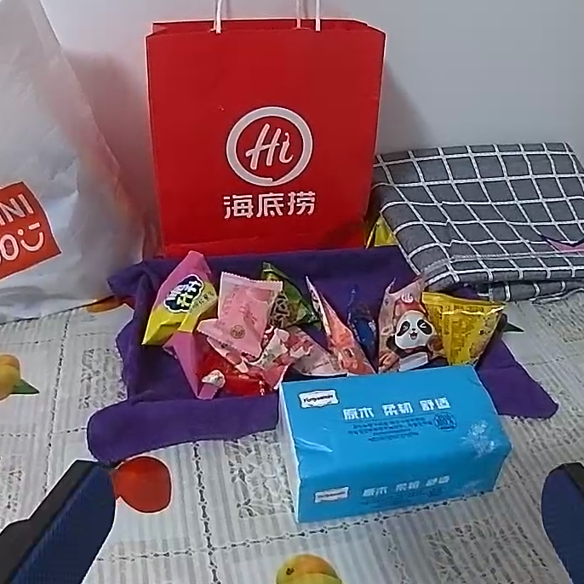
In a mirrored copy of this image, which would be further right, the blue tissue pack or the pink packet at [244, 300]? the pink packet
Would the purple cloth at [159, 412] mostly fit inside a crop of the image's left half? yes
If a lid made to fit the red paper bag at [263, 112] were put over the blue tissue pack, would it be too small? no
With the origin at the pink packet at [244, 300] and x increasing to the right in the image, is the blue tissue pack's x coordinate positive or negative? positive
